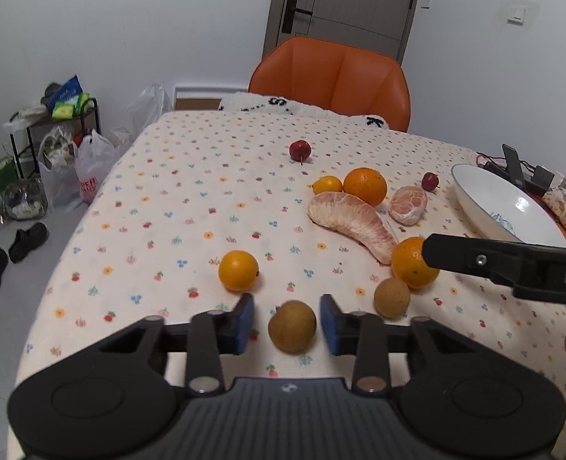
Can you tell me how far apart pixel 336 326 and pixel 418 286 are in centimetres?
11.7

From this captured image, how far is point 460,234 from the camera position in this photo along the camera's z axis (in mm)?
272

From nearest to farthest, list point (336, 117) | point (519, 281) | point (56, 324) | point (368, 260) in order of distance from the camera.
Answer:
point (519, 281) → point (56, 324) → point (368, 260) → point (336, 117)

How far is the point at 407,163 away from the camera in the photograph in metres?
0.406

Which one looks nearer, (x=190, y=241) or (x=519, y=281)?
(x=519, y=281)

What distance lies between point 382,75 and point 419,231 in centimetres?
67.1

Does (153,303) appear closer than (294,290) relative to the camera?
Yes

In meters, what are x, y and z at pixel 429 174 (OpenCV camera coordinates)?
(0.192, -0.073, 0.335)

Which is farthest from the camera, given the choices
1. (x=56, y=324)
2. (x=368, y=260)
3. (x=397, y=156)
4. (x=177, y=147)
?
(x=397, y=156)

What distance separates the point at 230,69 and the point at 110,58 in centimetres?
74.9

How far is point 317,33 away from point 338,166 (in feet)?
4.877

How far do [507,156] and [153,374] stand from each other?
0.632 m

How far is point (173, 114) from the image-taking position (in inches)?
16.89

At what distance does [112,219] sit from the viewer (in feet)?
0.693

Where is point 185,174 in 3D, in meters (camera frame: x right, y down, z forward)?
(-0.101, -0.057, 0.280)

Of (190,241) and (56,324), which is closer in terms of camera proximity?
(56,324)

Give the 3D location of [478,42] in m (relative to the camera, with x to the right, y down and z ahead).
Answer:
(0.926, -0.905, 0.897)

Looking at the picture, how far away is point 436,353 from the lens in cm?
6.7

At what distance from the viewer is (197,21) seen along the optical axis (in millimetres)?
1224

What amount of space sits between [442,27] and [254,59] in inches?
43.80

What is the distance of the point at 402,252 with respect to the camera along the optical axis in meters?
0.194

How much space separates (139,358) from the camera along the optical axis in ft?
0.214

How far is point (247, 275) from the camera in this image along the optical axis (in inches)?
6.76
